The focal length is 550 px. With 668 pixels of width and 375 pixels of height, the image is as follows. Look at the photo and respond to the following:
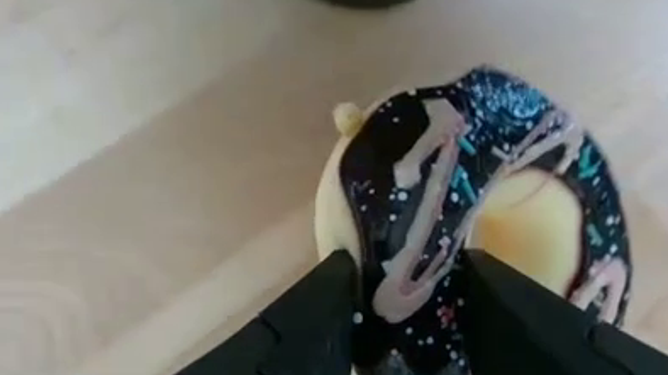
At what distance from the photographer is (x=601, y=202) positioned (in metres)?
0.116

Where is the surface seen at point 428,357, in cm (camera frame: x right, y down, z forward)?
(1.6, 2.9, 9.4)

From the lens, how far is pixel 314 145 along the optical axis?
0.166m

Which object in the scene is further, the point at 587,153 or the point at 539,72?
the point at 539,72

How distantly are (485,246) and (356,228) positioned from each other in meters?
0.034

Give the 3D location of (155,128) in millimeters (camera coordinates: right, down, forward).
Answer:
(-52, -17, 160)

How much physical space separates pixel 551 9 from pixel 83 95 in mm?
157

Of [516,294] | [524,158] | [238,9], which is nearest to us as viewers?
[516,294]

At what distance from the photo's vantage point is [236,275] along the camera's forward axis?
0.154 meters

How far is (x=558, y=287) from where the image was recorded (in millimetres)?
112

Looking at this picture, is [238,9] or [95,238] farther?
[238,9]

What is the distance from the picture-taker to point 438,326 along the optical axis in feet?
0.310

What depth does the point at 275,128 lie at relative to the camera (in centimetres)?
16.6

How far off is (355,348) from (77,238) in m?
0.092

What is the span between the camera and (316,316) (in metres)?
0.075

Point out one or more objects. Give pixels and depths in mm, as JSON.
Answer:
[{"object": "chocolate-white donut", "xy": [472, 209], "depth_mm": 96}]

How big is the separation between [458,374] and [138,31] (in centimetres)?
13.4

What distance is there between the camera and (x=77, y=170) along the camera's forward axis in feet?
0.505
